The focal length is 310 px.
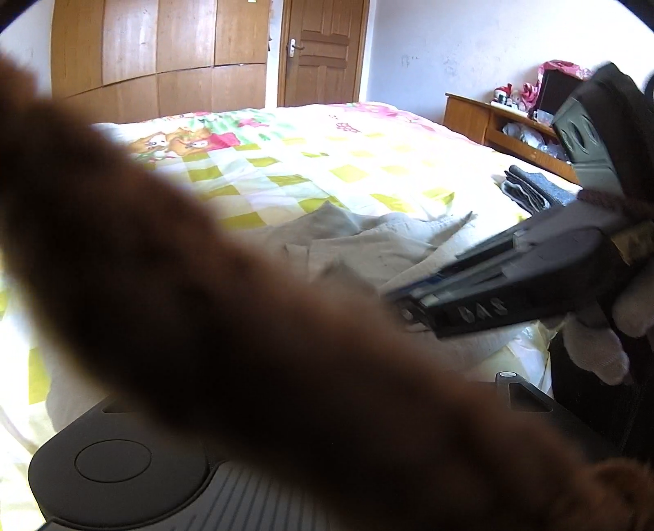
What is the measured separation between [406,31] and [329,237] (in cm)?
301.3

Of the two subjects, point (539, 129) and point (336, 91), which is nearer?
point (539, 129)

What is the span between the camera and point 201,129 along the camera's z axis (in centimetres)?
76.3

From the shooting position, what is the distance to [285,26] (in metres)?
2.087

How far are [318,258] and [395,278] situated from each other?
2.56 inches

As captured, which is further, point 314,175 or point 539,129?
point 539,129

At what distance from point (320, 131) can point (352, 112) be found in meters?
0.429

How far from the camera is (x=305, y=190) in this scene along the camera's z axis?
1.337 ft

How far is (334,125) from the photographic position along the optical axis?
31.54 inches

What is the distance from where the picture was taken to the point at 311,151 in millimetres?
579

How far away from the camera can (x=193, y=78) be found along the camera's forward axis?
66.47 inches

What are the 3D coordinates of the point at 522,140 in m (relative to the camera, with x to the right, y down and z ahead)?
(0.976, -0.708, 1.188)

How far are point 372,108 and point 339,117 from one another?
47.9 centimetres

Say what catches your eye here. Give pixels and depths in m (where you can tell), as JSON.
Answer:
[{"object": "wooden headboard shelf", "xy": [490, 119], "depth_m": 1.325}, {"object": "wardrobe", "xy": [163, 53], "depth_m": 1.446}, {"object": "door", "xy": [322, 48], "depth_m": 2.387}, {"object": "blurred brown sleeve", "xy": [204, 306]}]

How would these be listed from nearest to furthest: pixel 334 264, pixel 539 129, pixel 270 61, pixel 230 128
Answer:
pixel 334 264 → pixel 230 128 → pixel 539 129 → pixel 270 61

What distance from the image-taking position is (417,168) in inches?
21.76

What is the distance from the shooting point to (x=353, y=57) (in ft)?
8.452

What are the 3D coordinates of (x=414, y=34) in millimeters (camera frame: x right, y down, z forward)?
(786, -2250, 2029)
